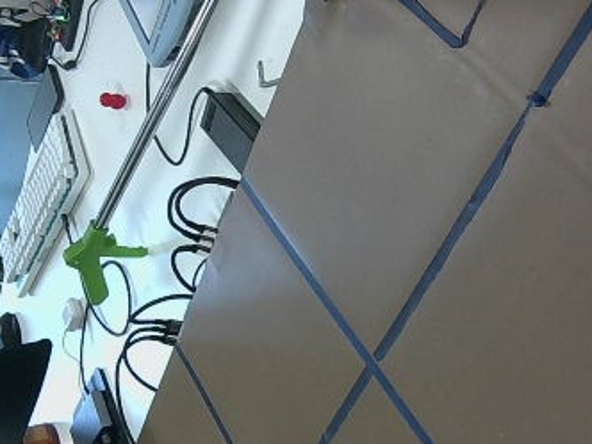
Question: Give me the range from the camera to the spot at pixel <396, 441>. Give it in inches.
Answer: About 25.7 in.

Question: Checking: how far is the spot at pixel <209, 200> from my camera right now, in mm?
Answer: 966 mm or so.

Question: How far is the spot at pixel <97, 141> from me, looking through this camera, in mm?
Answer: 1235 mm or so.

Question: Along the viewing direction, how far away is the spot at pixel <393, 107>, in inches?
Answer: It's roughly 24.8 in from the lens.

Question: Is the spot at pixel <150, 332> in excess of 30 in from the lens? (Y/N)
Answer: Y

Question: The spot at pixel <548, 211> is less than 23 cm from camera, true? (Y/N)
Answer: N

